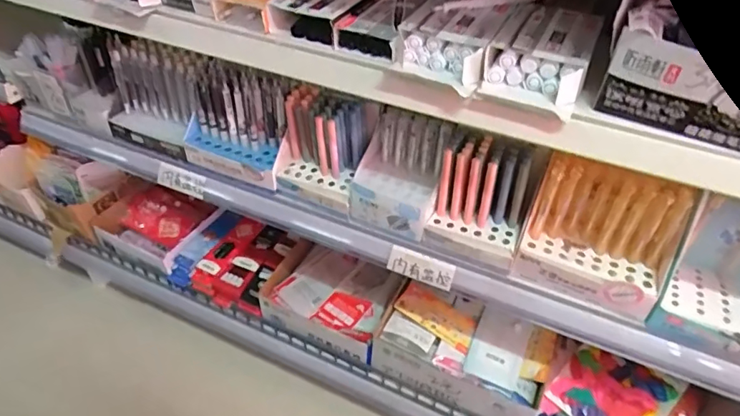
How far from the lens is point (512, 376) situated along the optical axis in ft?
2.536

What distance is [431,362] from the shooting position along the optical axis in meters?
0.797

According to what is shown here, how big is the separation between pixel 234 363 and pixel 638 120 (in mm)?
946

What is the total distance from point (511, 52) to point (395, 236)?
29.0 cm

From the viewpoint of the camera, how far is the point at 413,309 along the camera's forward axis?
2.781ft

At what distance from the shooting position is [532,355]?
2.665 feet

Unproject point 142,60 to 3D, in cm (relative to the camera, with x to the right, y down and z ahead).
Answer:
(-35.5, -23.1, 77.9)

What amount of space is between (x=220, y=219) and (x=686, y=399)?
89.9 cm

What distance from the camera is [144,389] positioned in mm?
1190

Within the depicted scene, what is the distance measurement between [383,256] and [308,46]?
302 millimetres

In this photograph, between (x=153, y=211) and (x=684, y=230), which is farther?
(x=153, y=211)

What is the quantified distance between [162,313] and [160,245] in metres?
0.210

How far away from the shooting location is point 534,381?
2.535ft

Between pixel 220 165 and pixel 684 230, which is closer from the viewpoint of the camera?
pixel 684 230

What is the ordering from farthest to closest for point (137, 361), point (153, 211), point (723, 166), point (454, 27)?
point (137, 361) → point (153, 211) → point (454, 27) → point (723, 166)

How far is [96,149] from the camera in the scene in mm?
873

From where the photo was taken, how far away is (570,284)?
606mm

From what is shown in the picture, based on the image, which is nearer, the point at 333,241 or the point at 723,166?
the point at 723,166

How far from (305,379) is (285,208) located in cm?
45.5

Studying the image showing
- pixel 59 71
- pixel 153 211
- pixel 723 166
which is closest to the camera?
pixel 723 166

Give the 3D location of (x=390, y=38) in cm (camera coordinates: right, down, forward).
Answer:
(2.1, -17.6, 51.8)

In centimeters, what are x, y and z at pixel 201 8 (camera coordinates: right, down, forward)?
(-19.9, -23.6, 58.8)

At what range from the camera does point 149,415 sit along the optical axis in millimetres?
1177
